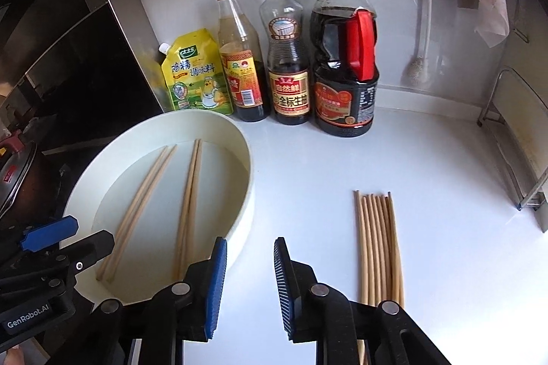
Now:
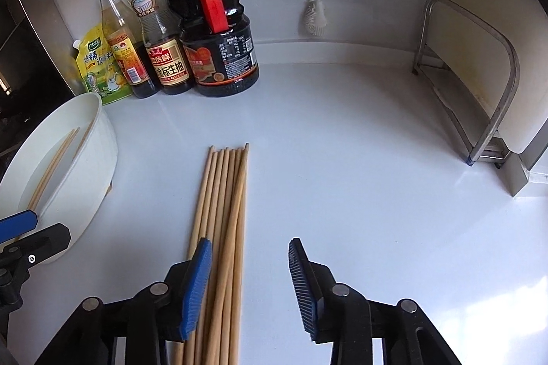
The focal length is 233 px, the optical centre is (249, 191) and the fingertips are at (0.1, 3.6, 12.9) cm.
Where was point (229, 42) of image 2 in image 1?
[368, 90]
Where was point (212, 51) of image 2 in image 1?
[354, 96]
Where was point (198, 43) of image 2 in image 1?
[342, 86]
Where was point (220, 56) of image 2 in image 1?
[358, 102]
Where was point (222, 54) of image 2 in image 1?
[360, 101]
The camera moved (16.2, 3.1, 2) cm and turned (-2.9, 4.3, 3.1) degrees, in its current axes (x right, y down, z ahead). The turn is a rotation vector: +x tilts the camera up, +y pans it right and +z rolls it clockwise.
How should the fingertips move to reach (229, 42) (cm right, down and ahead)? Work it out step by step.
Match in image 1: (368, 90)
Lens distortion: too large to triangulate
Depth ≈ 25.2 cm
Right of the camera ≈ -2.6 cm
Down from the camera ≈ -19.2 cm
Offset = (right, down, depth) - fingertips = (-2.6, -19.2, 25.2) - (0.1, 3.6, 12.9) = (-2.7, -22.8, 12.3) cm
Would closing now pinch that exact spot? no
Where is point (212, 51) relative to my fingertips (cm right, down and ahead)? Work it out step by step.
Match in image 1: (354, 96)
Lens distortion: too large to triangulate
Depth ≈ 25.8 cm
Right of the camera ≈ -4.8 cm
Down from the camera ≈ -18.2 cm
Offset = (right, down, depth) - fingertips = (-4.8, -18.2, 25.8) - (0.1, 3.6, 12.9) = (-4.9, -21.8, 12.9) cm
Would closing now pinch that exact spot? no
